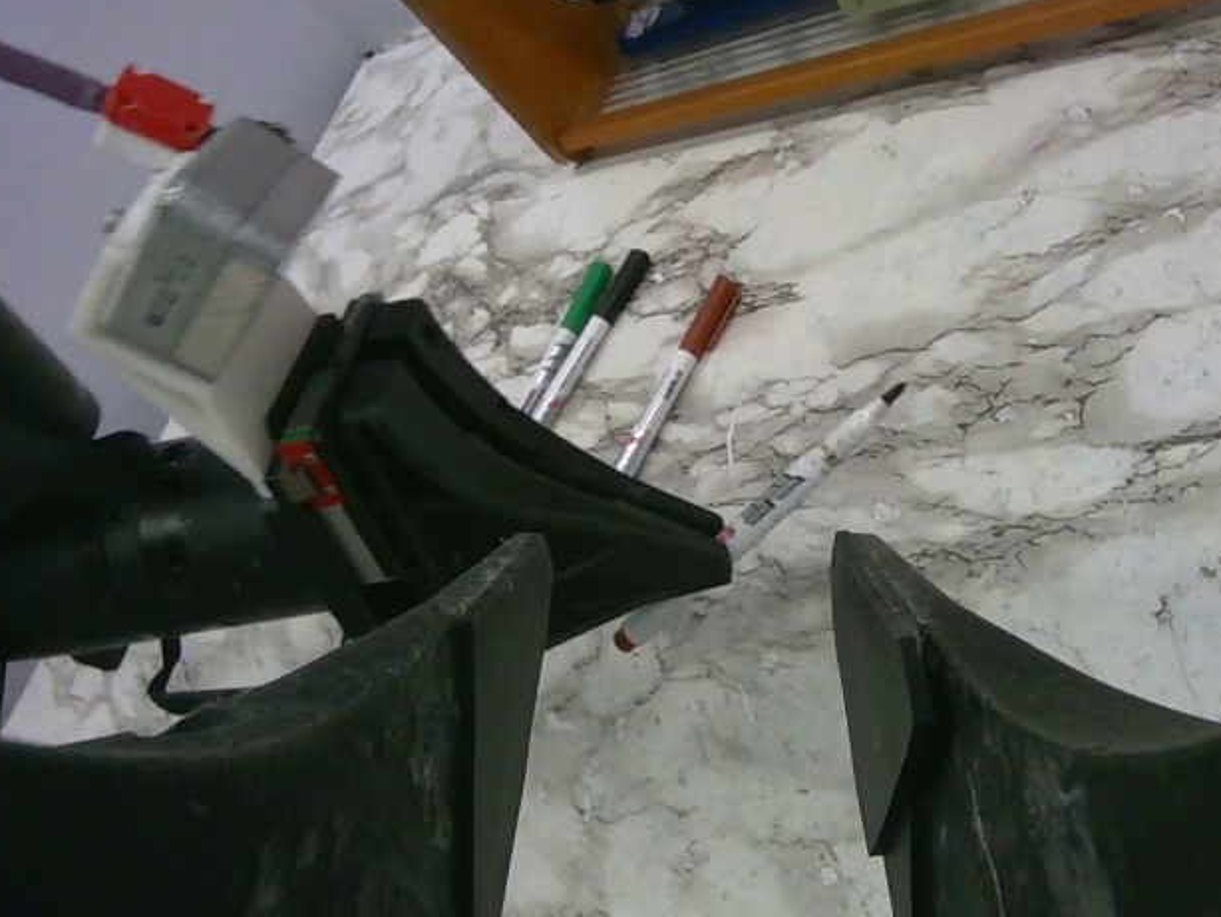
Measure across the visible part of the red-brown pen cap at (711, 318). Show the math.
Physical size ≈ 3.8 cm
Opposite edges: (692, 353), (732, 282)
Size in pixels = √((732 − 692)² + (353 − 282)²) = 81 px
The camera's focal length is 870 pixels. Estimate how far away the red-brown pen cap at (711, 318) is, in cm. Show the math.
Distance = focal length × physical size / size in pixels = 870 × 3.8 / 81 = 40.8 cm
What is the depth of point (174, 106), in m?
0.168
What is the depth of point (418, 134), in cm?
66.9
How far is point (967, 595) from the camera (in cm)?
28.8
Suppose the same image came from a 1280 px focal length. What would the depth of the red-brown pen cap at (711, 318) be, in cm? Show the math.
Distance = focal length × physical size / size in pixels = 1280 × 3.8 / 81 = 60.0 cm
